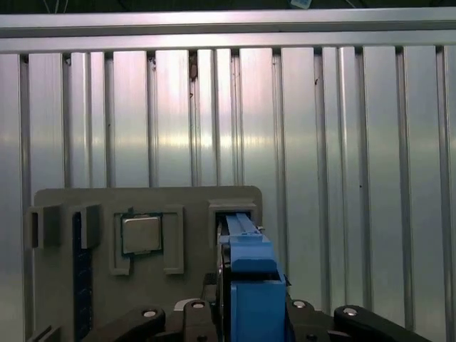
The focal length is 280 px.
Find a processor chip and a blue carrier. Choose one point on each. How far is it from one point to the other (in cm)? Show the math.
Processor chip: pixel (140, 233), depth ≈ 24.7 cm
Blue carrier: pixel (246, 249), depth ≈ 12.6 cm
Offset across the image ≈ 8.6 cm
Depth offset = 24.7 - 12.6 = 12.1 cm
Total distance = sqrt(offset across the image^2 + depth offset^2) = sqrt(8.6^2 + 12.1^2) = 14.8 cm
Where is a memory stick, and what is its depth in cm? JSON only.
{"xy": [81, 284], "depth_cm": 24.2}
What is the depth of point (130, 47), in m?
0.267
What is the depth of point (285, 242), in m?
0.269
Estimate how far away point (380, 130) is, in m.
0.272
